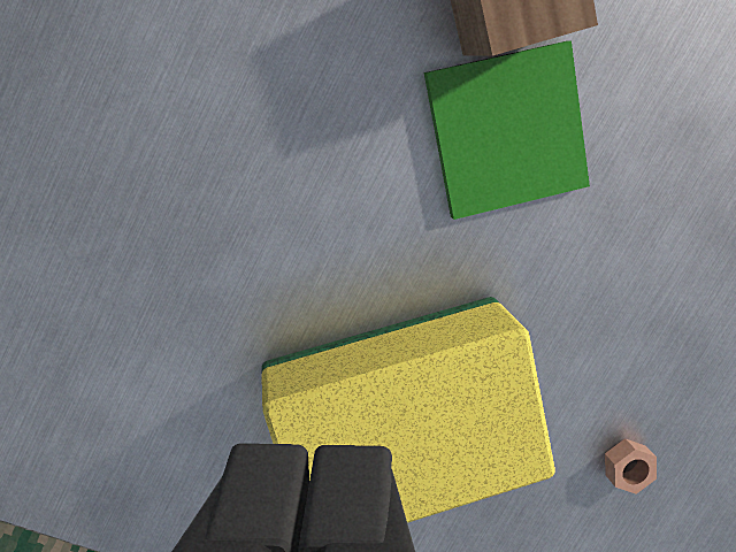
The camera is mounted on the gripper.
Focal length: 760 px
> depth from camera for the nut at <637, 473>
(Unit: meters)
Roughly 0.336m.
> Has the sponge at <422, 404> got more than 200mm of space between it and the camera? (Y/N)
Y.
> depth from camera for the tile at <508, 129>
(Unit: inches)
Roughly 11.2in.
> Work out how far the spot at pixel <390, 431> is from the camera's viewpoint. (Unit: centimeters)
Roughly 27.2cm.
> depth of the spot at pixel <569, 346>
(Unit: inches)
Roughly 12.5in.
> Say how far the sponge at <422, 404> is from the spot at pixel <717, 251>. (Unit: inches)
Roughly 5.8in.
